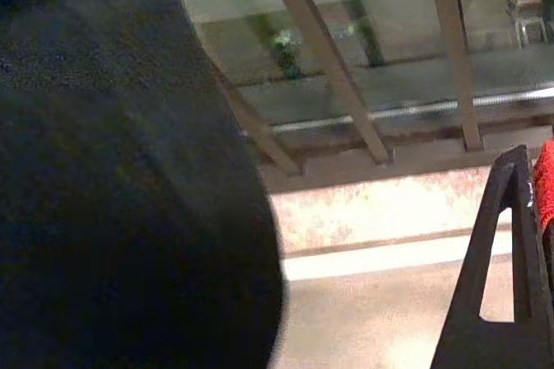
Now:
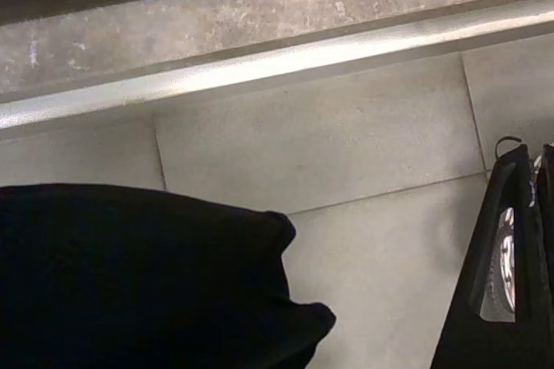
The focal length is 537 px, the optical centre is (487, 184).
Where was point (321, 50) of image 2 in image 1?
[418, 249]
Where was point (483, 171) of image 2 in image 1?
out of view
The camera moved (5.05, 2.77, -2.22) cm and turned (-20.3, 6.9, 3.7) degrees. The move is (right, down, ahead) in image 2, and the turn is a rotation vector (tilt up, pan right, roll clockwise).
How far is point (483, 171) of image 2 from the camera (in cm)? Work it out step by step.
In image 1: out of view, so can't triangulate
Depth by eye ≈ 104.8 cm
